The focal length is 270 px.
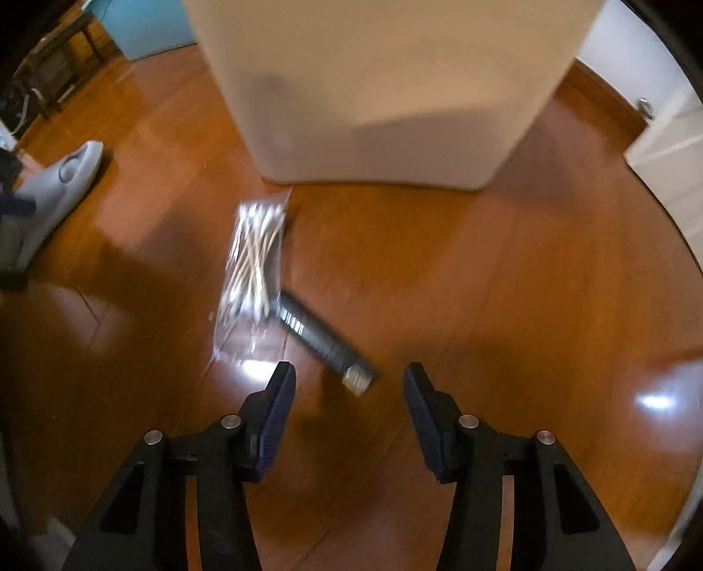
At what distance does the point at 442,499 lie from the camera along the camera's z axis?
13.4 cm

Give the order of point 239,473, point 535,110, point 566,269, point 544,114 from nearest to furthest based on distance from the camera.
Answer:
point 239,473 < point 535,110 < point 566,269 < point 544,114

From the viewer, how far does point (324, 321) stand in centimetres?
16.4

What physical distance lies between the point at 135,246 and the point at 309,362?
0.184 m

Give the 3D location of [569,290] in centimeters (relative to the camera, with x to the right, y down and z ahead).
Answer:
(18.6, -0.9, 17.0)

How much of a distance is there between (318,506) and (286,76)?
24.2 centimetres

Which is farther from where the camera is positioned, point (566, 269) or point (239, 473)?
point (566, 269)

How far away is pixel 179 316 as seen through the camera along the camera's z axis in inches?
6.48

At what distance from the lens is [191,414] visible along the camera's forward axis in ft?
0.485

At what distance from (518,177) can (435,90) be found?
0.503 ft

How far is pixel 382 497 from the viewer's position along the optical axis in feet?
0.447

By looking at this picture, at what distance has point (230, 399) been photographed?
152 mm

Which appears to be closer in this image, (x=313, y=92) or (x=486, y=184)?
(x=313, y=92)

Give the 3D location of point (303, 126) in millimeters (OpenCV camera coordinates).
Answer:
(-25, -102, 133)

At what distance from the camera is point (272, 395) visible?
0.313 ft

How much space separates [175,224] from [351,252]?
0.481 feet

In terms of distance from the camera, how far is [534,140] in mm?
219
